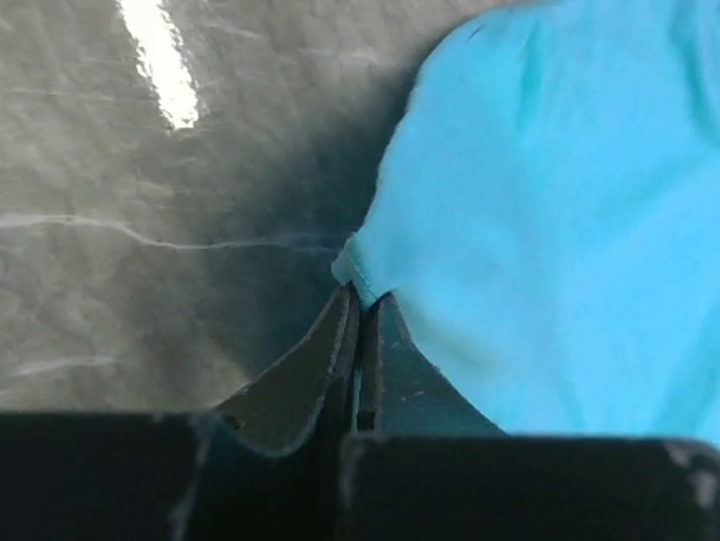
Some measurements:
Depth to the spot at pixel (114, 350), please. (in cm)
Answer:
21.3 centimeters
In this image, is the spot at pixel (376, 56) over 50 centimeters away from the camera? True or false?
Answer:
false
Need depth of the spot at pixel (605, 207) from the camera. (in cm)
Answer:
29.3 centimeters
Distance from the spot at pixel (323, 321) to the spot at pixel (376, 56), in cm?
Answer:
13.6 centimeters
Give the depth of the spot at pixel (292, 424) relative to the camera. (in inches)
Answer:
3.1 inches
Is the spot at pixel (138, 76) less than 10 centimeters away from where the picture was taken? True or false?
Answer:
false
